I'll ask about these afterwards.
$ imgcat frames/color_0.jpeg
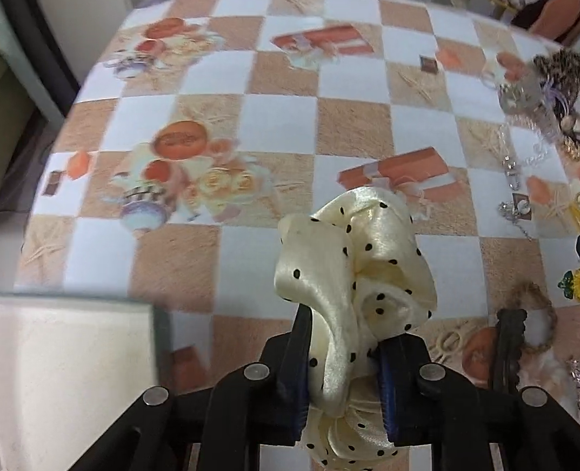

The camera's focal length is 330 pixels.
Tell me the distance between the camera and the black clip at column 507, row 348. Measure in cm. About 19.5 cm
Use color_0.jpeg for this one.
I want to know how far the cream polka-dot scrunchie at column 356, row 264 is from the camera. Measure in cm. About 9.1 cm
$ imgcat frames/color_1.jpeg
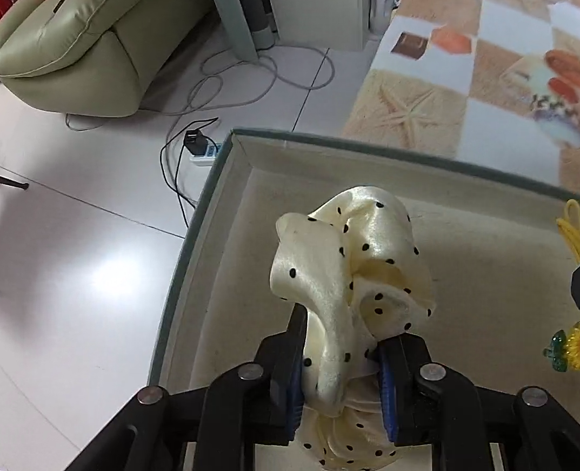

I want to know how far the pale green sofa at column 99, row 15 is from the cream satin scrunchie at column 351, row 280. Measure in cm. About 70.1 cm
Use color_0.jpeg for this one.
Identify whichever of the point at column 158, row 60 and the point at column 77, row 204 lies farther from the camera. The point at column 158, row 60
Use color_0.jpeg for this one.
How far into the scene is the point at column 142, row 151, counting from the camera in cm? About 26.4 cm
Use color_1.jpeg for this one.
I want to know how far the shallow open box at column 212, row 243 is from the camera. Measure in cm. About 14.1 cm
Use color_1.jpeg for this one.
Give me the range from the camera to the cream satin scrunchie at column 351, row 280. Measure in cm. About 8.6 cm
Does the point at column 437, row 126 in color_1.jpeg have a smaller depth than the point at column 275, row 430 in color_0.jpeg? No
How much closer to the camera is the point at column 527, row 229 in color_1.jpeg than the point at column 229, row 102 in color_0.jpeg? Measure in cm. 14.1 cm
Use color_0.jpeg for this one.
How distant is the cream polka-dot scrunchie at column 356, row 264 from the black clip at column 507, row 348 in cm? About 18.7 cm
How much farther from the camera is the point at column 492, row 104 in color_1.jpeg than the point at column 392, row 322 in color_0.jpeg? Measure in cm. 7.5 cm
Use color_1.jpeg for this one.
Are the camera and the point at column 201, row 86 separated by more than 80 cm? Yes
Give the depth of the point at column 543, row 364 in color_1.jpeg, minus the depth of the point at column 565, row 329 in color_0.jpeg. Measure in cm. -8.6 cm
